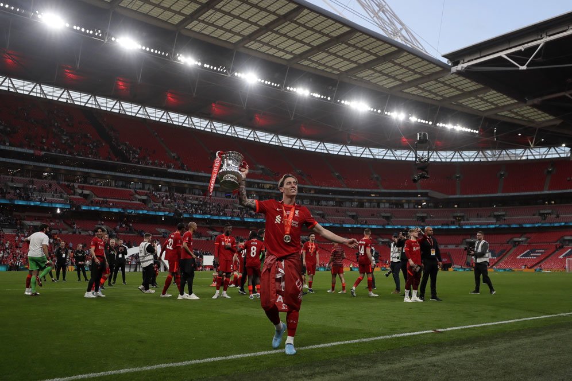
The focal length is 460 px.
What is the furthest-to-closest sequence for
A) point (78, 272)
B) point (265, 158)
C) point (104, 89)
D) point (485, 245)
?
point (265, 158) > point (104, 89) > point (78, 272) > point (485, 245)

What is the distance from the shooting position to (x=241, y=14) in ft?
101

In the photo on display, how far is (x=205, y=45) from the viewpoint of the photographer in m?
35.7

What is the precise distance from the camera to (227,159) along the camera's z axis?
5.95 m

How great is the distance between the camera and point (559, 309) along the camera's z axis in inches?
422

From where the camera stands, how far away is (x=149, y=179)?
56.6 meters

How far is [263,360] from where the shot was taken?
17.1 feet

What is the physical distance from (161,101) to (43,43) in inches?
677

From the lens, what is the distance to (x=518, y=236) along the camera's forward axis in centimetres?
6284

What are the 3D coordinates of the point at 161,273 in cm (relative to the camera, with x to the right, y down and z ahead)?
(-816, 548, 3022)

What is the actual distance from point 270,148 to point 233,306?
56.8m

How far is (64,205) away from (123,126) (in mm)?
14351

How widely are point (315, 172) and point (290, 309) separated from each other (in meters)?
62.8

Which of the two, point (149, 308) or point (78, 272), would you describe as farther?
point (78, 272)

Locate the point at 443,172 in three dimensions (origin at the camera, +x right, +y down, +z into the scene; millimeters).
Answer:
(24610, -2824, 71875)

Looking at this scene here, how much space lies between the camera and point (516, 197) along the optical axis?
6600cm

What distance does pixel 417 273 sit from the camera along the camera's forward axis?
42.1 feet

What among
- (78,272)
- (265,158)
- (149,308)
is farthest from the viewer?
(265,158)

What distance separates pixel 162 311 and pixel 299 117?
4491 centimetres

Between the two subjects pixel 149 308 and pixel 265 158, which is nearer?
pixel 149 308

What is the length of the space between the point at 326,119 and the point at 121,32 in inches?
1096

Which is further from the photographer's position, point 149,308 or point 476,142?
point 476,142

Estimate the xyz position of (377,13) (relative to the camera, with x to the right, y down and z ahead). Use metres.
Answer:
(9.03, -17.57, 45.66)
